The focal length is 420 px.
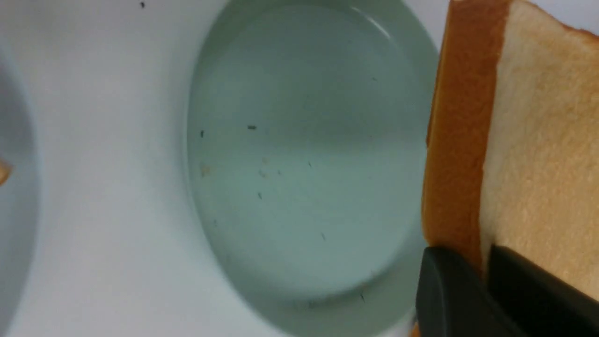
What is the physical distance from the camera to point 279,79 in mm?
220

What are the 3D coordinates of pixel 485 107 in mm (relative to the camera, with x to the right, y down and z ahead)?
(44, -16, 100)

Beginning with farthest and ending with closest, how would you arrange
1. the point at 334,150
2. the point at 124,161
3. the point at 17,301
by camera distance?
the point at 334,150
the point at 124,161
the point at 17,301

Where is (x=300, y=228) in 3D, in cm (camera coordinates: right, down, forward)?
(-0.1, 2.9, 22.0)

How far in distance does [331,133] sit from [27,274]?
0.513ft

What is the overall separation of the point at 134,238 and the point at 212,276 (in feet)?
0.128

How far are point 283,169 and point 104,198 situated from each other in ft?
0.281

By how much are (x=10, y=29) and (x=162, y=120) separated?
62 mm

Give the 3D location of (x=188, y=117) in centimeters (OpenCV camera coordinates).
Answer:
(-4.9, -2.5, 18.4)

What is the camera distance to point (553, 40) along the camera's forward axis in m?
0.120

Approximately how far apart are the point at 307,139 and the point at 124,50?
9.8 cm

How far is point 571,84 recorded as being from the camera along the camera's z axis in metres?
0.129

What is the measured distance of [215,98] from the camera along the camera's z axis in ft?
0.636

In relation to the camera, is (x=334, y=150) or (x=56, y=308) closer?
(x=56, y=308)

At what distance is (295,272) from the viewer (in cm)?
21.6

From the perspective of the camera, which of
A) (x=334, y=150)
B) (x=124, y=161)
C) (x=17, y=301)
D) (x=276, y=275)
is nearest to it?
(x=17, y=301)

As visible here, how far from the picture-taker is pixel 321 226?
230 mm

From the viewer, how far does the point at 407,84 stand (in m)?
0.277

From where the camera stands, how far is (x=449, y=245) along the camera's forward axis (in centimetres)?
10.4

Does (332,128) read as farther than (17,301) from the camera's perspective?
Yes

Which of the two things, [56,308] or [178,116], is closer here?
[56,308]

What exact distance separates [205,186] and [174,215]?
1.8cm

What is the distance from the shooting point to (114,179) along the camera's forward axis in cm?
16.9
